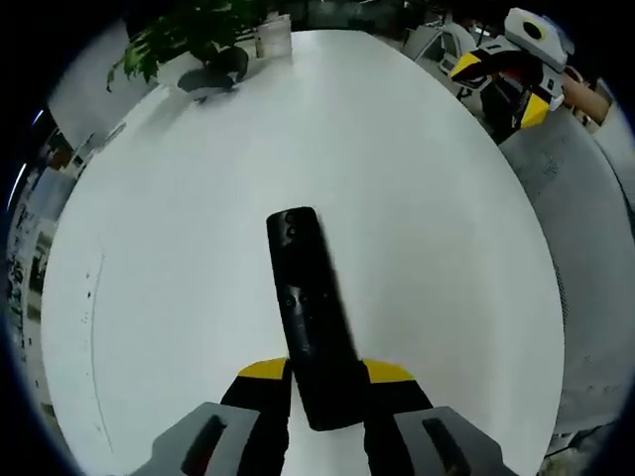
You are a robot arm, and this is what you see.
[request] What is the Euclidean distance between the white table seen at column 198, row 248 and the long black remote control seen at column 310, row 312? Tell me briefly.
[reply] I'd say 0.12 m.
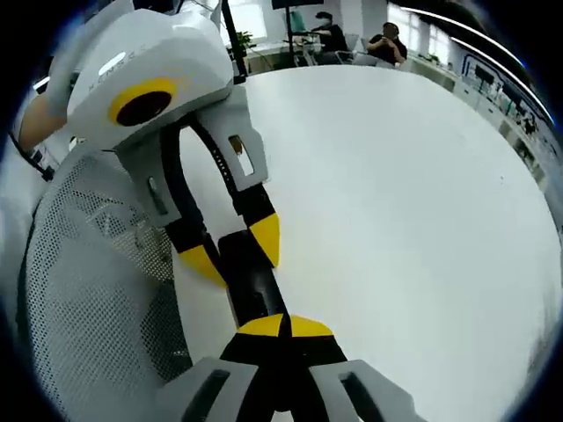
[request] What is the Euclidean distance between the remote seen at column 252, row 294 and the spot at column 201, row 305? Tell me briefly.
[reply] I'd say 0.05 m.
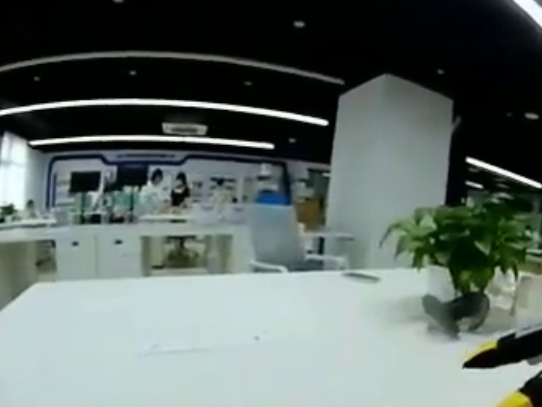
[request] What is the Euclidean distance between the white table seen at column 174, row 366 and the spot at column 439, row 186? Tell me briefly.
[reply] I'd say 3.22 m.
